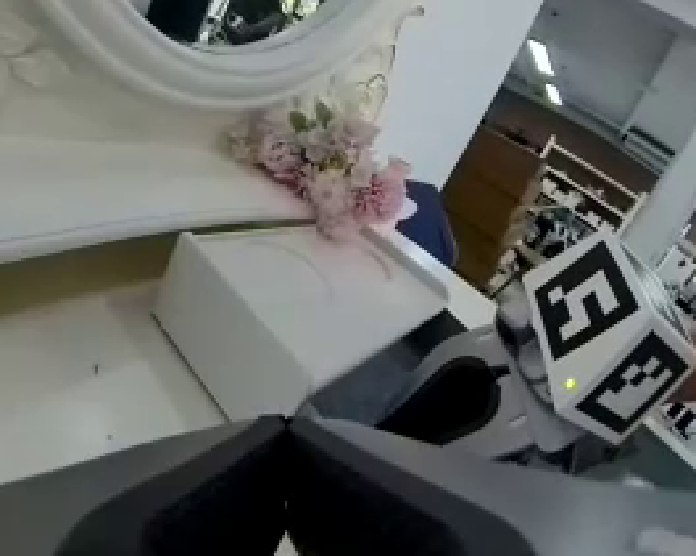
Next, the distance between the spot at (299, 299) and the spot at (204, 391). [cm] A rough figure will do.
10
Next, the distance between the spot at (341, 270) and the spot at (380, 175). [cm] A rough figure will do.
10
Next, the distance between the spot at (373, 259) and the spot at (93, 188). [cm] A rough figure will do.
27
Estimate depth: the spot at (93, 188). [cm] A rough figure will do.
23
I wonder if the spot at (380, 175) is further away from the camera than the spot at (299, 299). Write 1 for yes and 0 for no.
1
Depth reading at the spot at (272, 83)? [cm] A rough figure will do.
37
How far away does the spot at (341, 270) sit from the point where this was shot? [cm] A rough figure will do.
36
